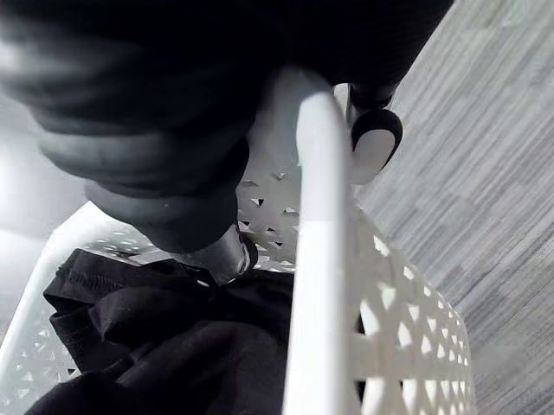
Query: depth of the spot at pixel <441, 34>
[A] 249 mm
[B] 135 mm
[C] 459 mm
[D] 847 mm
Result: D
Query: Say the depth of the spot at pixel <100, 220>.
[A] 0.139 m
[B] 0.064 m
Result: A
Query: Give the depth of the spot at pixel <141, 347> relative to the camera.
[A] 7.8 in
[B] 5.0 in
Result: B
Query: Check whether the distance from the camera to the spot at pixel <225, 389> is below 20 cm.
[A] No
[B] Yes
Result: B
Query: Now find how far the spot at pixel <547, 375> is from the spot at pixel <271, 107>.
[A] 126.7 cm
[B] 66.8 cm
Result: B
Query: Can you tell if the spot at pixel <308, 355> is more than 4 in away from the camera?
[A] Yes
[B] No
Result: B
